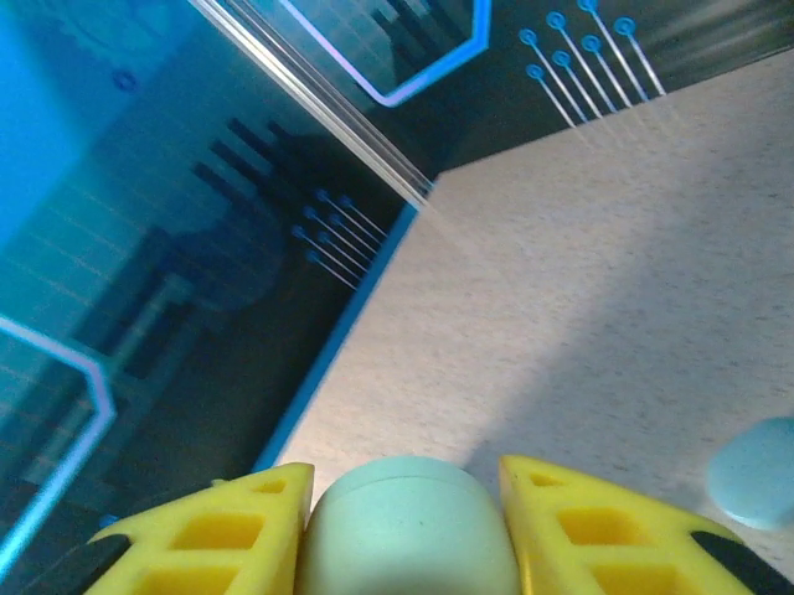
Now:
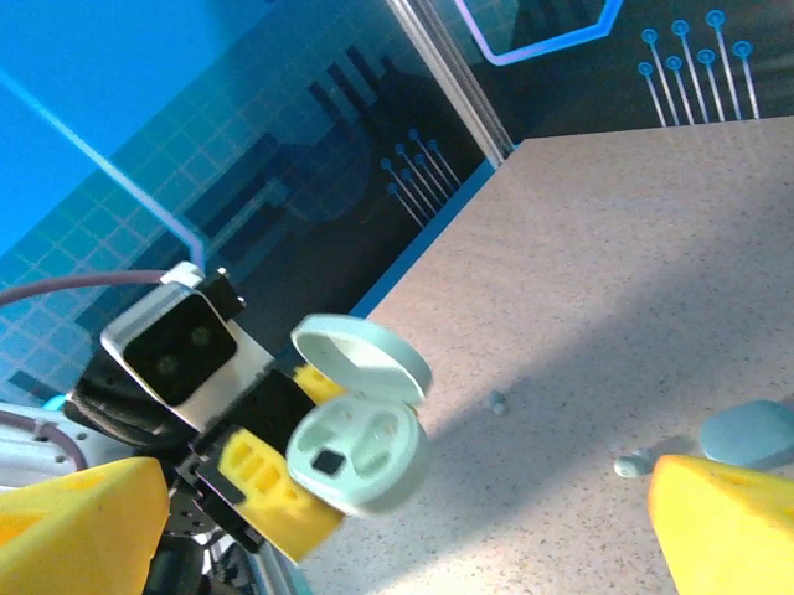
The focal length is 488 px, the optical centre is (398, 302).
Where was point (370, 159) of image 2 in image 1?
[279, 230]
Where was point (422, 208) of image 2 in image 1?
[350, 269]
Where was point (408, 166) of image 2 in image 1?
[324, 229]
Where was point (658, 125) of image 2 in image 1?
[566, 126]
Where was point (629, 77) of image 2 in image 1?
[522, 84]
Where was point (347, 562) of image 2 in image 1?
out of view
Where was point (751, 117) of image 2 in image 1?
[656, 94]
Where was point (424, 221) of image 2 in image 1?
[355, 282]
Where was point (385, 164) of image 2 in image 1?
[297, 232]
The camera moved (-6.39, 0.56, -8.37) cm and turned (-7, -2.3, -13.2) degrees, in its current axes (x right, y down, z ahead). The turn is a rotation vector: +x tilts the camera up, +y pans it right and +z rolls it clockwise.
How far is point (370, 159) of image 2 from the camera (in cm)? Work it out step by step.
Match in image 1: (279, 230)
Lens distortion: small
With the camera's turn undone = (279, 230) rotated by (7, 2.3, 13.2) degrees = (323, 145)
Parallax in x = 323 - 370 = -47 px
Pixels from centre = 323 - 398 = -75 px
Depth = (focal length · move right - pixels from centre · move ahead) / parallax = (488 · (-6.39) - (-75) · (-8.37)) / (-47) = (-3118.32 - 627.75) / (-47) = -3746.07 / (-47) = 79.7 cm
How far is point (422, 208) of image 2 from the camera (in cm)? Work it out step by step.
Match in image 1: (350, 269)
Lens distortion: small
With the camera's turn undone = (350, 269) rotated by (7, 2.3, 13.2) degrees = (385, 201)
Parallax in x = 385 - 422 = -37 px
Pixels from centre = 385 - 398 = -13 px
Depth = (focal length · move right - pixels from centre · move ahead) / parallax = (488 · (-6.39) - (-13) · (-8.37)) / (-37) = (-3118.32 - 108.81) / (-37) = -3227.13 / (-37) = 87.2 cm
